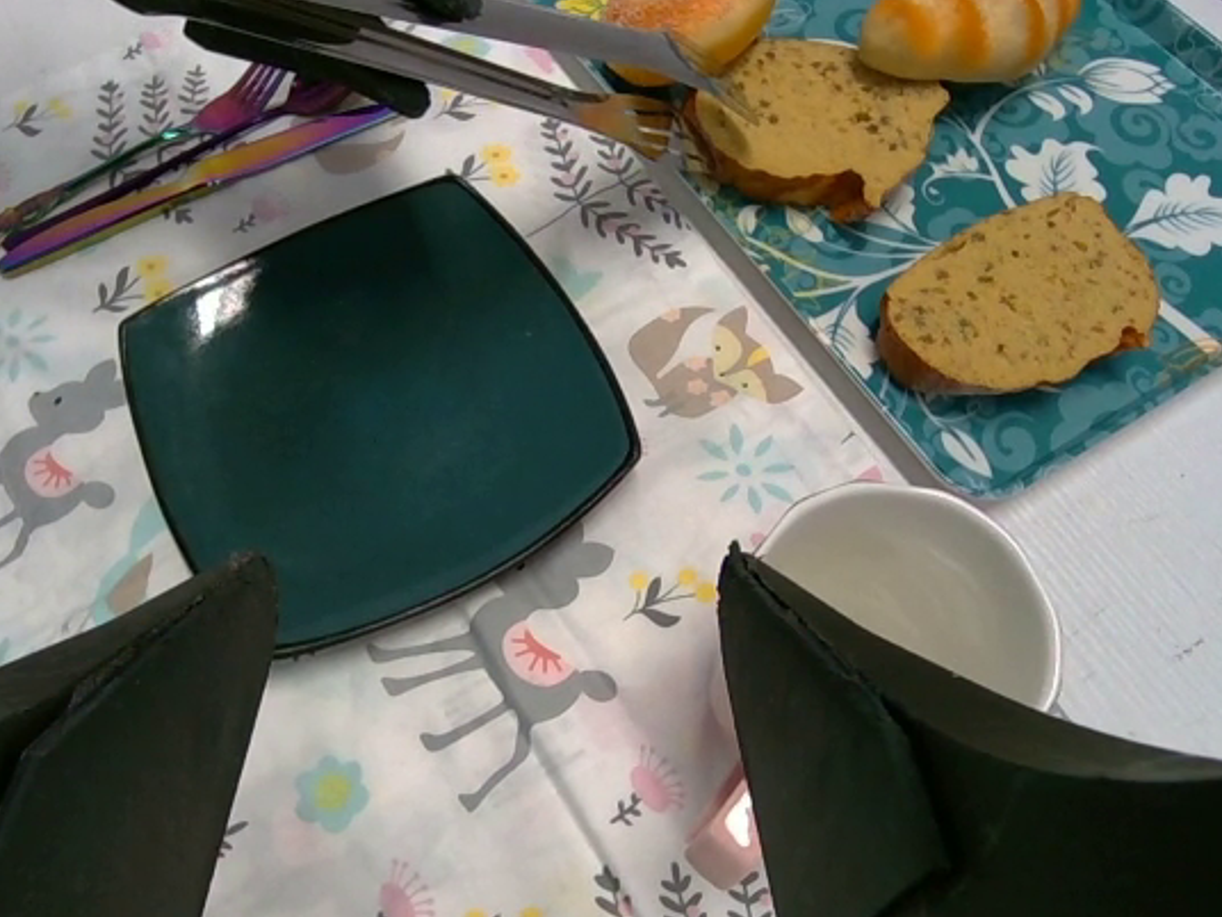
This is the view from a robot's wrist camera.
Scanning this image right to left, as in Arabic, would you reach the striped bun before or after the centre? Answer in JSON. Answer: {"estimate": "before"}
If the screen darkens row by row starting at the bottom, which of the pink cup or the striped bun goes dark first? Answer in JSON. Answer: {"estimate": "the pink cup"}
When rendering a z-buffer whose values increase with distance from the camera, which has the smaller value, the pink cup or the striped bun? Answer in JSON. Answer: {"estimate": "the pink cup"}
